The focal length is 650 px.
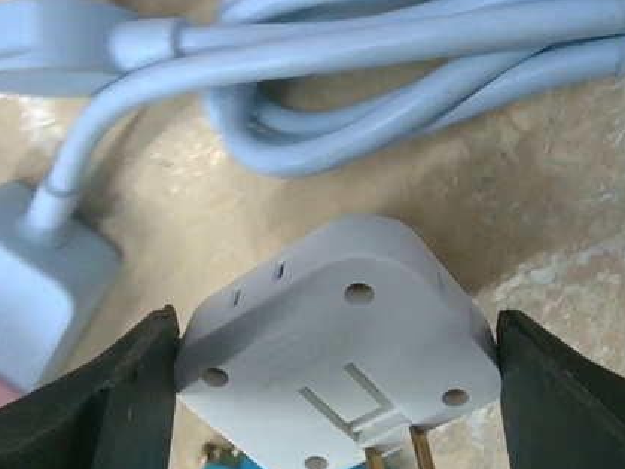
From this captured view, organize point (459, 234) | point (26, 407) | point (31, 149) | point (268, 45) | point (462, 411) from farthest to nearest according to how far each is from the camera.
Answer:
1. point (31, 149)
2. point (459, 234)
3. point (462, 411)
4. point (268, 45)
5. point (26, 407)

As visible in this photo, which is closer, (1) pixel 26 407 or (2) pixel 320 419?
(1) pixel 26 407

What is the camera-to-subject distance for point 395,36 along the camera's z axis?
114mm

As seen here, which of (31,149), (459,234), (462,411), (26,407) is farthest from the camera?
(31,149)

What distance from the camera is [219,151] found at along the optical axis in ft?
0.562

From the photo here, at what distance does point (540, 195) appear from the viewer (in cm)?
15.3

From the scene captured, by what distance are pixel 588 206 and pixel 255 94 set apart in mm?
83

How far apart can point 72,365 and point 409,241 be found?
0.461ft

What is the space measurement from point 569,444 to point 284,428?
0.070 metres

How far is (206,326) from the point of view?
138mm

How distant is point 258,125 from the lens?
14.7 centimetres

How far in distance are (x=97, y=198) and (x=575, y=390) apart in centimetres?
14.2

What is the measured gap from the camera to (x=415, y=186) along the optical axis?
0.160 m

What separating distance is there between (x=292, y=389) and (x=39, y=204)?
84 mm

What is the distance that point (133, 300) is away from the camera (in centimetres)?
20.4

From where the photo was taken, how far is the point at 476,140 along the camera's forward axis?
151 millimetres

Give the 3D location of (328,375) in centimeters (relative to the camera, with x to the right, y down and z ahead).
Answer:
(0.4, 3.0, 14.0)

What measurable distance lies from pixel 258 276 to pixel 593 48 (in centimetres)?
7.8

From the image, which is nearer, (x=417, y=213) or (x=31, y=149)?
(x=417, y=213)

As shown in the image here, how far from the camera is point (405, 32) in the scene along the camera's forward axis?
0.113m

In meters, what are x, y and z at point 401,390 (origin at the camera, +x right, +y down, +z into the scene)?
(0.020, 0.034, 0.141)

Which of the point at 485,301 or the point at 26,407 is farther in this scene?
the point at 485,301

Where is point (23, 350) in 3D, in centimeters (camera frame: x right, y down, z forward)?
(-8.1, 3.2, 18.6)
